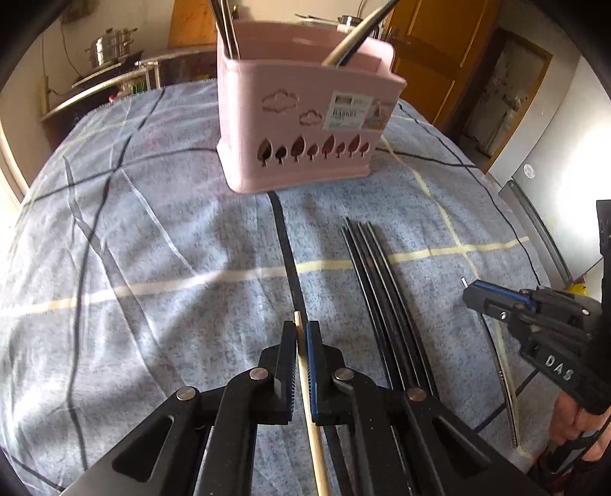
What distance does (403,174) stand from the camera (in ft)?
0.771

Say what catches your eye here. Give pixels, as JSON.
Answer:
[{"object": "wooden chopstick", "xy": [312, 427]}]

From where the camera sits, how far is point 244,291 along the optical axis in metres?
0.139

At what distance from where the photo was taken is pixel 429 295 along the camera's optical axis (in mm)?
160

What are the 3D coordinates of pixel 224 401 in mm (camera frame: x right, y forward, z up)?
(-25, 63, -43)

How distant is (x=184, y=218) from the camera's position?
0.157m

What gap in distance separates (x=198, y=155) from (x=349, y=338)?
21.3 centimetres

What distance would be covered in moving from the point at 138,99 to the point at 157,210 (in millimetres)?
372

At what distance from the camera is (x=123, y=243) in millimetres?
138

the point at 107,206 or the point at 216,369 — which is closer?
the point at 216,369

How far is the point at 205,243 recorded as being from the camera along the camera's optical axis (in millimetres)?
149

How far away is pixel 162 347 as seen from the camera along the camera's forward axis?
11.2 centimetres

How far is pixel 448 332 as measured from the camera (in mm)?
147

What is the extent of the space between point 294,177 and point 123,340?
180mm

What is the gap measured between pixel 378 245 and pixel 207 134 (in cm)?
21.9

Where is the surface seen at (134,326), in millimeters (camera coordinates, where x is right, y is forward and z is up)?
(-103, 113, -36)

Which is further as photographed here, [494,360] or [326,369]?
[494,360]

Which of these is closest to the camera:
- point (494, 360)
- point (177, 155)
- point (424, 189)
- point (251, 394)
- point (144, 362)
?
point (251, 394)
